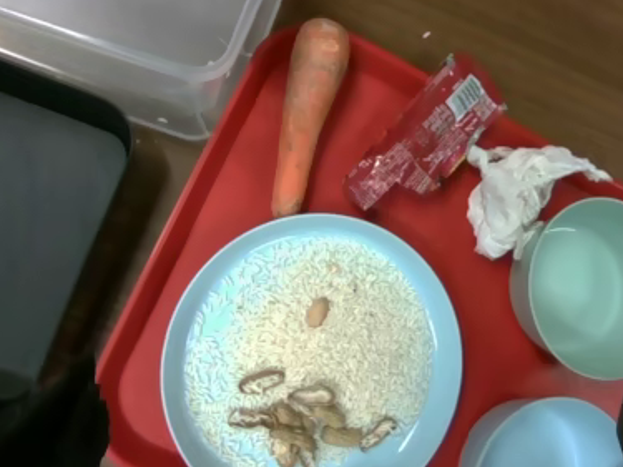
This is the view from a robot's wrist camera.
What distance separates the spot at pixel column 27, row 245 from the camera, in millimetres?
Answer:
328 mm.
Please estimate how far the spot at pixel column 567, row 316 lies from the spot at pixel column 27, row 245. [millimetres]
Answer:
360 mm.
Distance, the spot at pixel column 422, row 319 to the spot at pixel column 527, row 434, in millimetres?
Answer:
112 mm.
